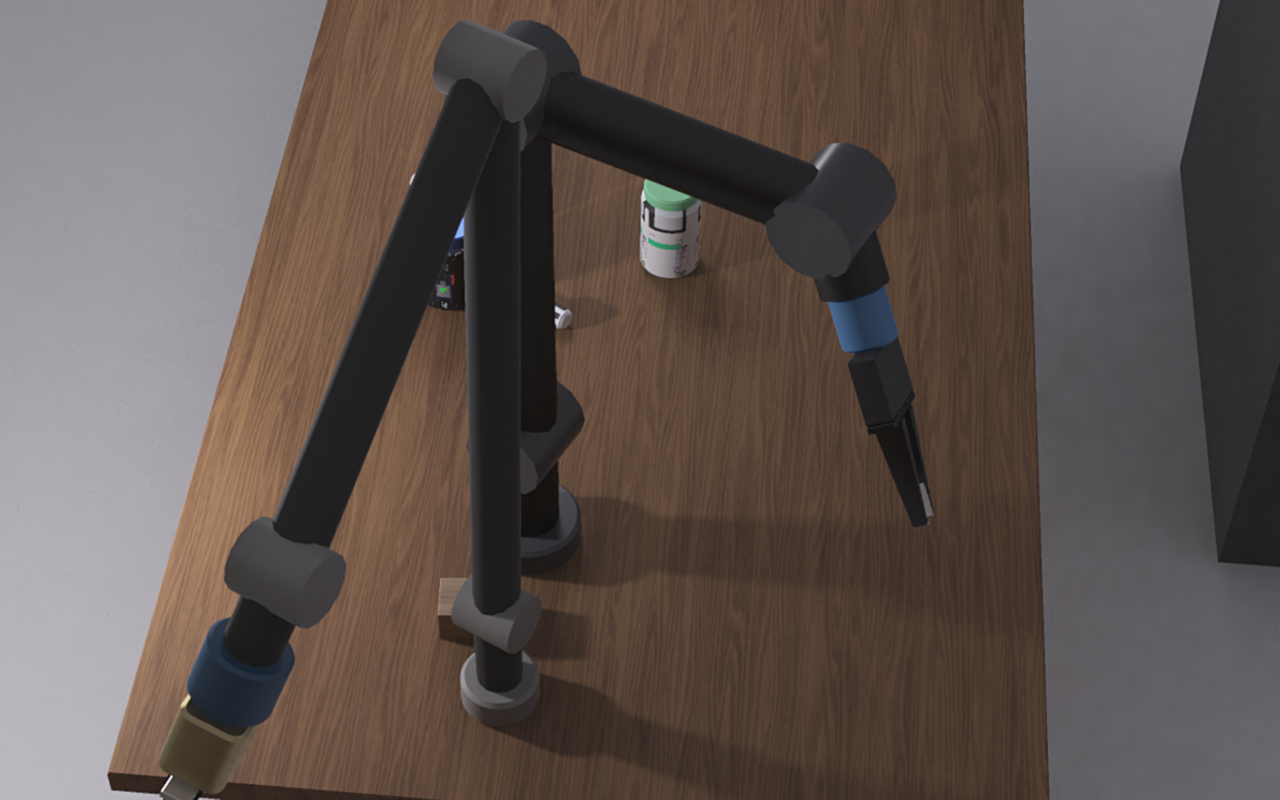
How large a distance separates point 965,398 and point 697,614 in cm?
41.0

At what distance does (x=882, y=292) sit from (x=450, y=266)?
2.250ft

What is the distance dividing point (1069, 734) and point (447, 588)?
3.750 feet

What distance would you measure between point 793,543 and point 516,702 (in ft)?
1.15

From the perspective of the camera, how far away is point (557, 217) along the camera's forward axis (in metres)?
2.72

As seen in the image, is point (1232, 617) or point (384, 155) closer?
point (384, 155)

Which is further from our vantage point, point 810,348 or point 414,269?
point 810,348

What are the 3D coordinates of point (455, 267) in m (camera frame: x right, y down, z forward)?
(-0.197, -0.142, 2.558)

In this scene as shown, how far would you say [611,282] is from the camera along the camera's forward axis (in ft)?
8.68

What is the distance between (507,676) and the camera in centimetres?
221.0

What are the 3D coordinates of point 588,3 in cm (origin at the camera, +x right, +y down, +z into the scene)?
(-6.4, -49.4, 298.1)

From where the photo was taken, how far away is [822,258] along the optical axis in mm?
1981

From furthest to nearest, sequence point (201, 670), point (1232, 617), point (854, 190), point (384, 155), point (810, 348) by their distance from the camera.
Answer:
point (1232, 617) > point (384, 155) > point (810, 348) > point (854, 190) > point (201, 670)

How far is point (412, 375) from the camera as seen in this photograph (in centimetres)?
254.7

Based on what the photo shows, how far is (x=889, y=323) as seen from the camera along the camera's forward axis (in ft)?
6.59

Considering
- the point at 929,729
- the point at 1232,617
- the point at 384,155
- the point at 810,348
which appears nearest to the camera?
the point at 929,729

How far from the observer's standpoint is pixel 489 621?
2.14 m

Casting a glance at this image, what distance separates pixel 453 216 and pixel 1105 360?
207.7 cm

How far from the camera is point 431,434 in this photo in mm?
2490

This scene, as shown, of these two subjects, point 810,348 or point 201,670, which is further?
point 810,348

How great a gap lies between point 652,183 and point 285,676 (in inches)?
41.13

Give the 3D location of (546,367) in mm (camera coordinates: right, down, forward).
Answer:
(-85, -30, 2188)

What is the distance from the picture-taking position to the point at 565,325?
2589 mm
